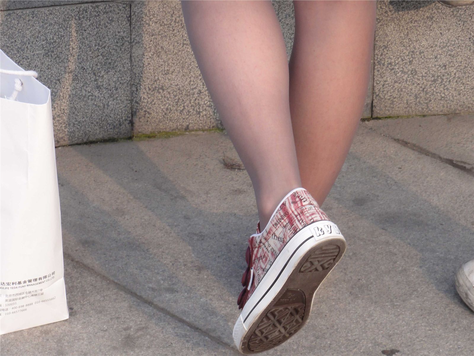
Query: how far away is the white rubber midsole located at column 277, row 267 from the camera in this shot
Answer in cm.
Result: 128.8
